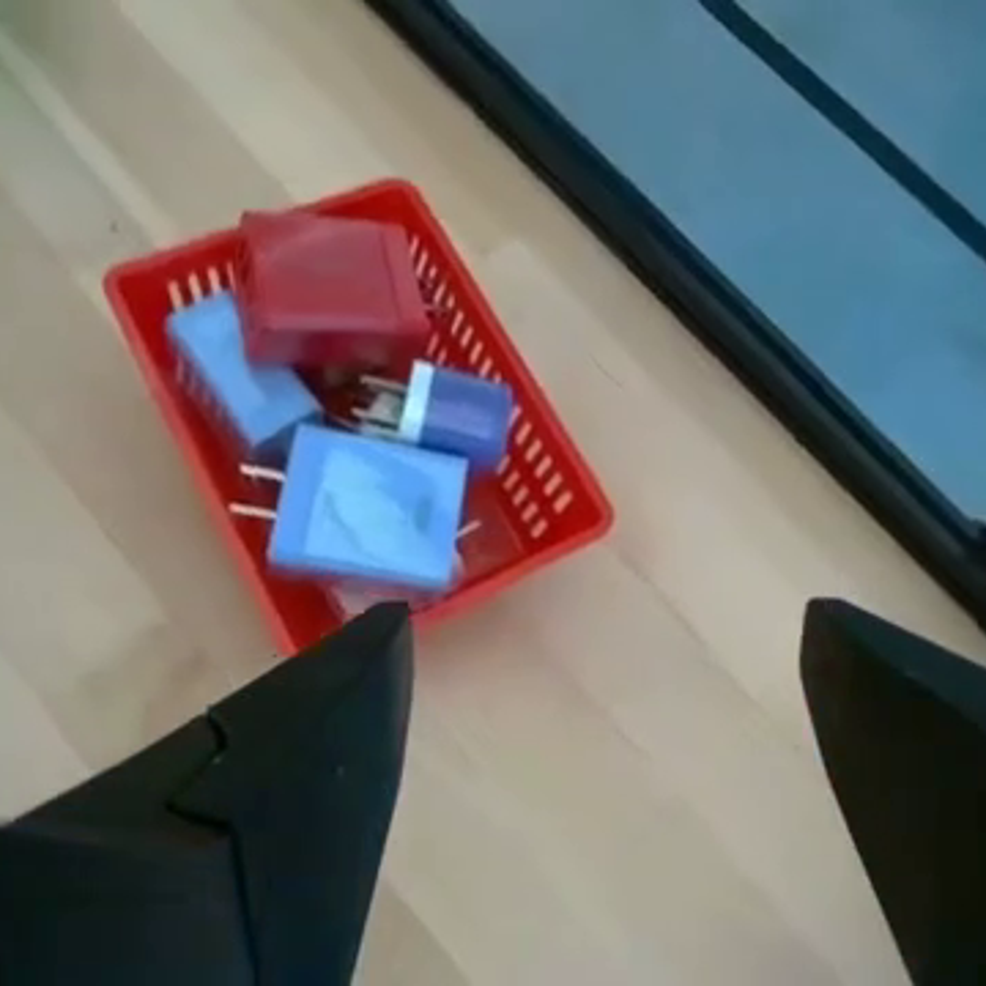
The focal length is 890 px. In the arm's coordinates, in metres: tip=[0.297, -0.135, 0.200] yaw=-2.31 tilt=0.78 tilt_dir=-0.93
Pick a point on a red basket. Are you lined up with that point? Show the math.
Red basket: pixel (535, 502)
Where the gripper would land if lowered straight down: (449, 790)
Error right in the image ≈ 0.024 m
Error up in the image ≈ 0.099 m
Image right, in the arm's axes = (cos(yaw), sin(yaw)) = (cos(-2.31), sin(-2.31)) = (-0.674, -0.739)
Image up, in the arm's axes = (-sin(yaw), cos(yaw)) = (0.739, -0.674)
Move = error right * image right + error up * image up = 0.024 * (-0.674, -0.739) + 0.099 * (0.739, -0.674) = (0.057, -0.084) m
Goal = tip + move = (0.297, -0.135) + (0.057, -0.084) = (0.354, -0.219) m
Distance to move = sqrt(0.057^2 + (-0.084)^2) = 0.102 m
Lined up (within 0.02 m)? 0.102 >= 0.02, so no
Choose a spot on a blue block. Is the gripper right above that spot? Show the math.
Blue block: pixel (371, 502)
Where the gripper would land if lowered straight down: (449, 790)
Error right in the image ≈ -0.034 m
Error up in the image ≈ 0.080 m
Image right, in the arm's axes = (cos(yaw), sin(yaw)) = (cos(-2.31), sin(-2.31)) = (-0.674, -0.739)
Image up, in the arm's axes = (-sin(yaw), cos(yaw)) = (0.739, -0.674)
Move = error right * image right + error up * image up = -0.034 * (-0.674, -0.739) + 0.080 * (0.739, -0.674) = (0.082, -0.029) m
Goal = tip + move = (0.297, -0.135) + (0.082, -0.029) = (0.379, -0.164) m
Distance to move = sqrt(0.082^2 + (-0.029)^2) = 0.087 m
Lined up (within 0.02 m)? 0.087 >= 0.02, so no
